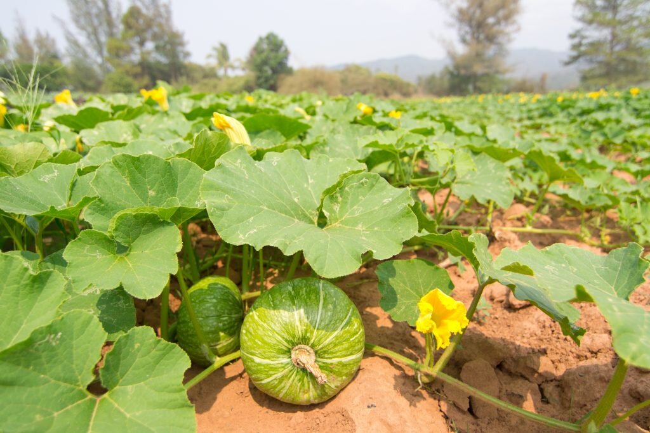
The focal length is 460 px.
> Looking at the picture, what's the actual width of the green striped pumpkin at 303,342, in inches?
~6.8 inches.
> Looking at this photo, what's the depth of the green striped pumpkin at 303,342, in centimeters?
~62.9 centimeters.
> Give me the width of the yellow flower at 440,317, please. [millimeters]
~69 millimeters.
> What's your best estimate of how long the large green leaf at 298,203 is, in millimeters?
~300 millimeters.
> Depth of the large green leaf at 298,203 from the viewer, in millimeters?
~649 millimeters.
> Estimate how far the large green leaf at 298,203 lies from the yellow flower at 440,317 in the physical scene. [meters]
~0.244 meters.
